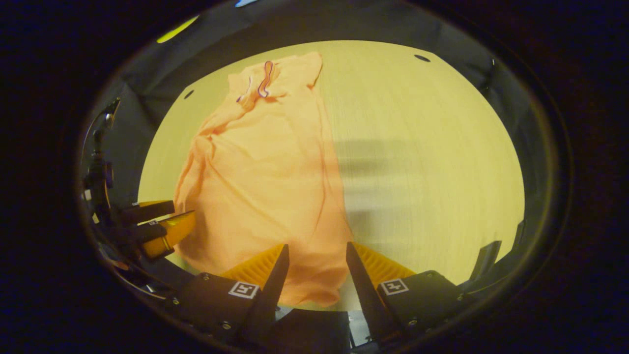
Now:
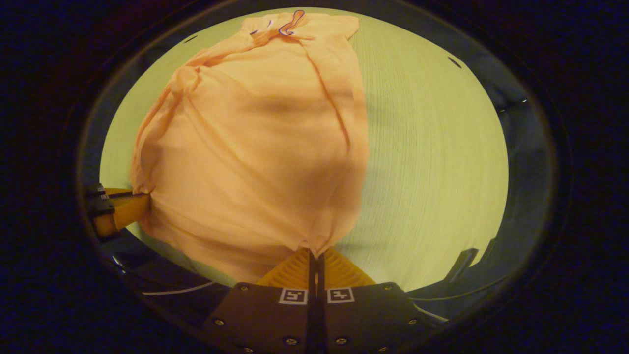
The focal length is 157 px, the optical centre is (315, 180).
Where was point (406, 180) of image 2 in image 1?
[383, 198]
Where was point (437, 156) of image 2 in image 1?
[413, 168]
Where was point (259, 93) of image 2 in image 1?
[257, 155]
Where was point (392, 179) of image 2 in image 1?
[369, 200]
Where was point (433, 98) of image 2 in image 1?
[400, 112]
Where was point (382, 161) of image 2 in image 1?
[356, 188]
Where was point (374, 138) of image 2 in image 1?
[346, 171]
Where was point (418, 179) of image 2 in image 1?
[396, 194]
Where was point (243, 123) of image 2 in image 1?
[252, 179]
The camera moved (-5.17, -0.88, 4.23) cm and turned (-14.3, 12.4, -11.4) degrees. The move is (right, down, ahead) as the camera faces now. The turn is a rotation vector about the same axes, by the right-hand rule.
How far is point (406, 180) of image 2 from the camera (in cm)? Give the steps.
In image 1: (383, 198)
Lens distortion: too large to triangulate
Estimated depth ≈ 13.6 cm
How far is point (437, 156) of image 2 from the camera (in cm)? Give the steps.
In image 1: (413, 168)
Lens distortion: too large to triangulate
Estimated depth ≈ 13.9 cm
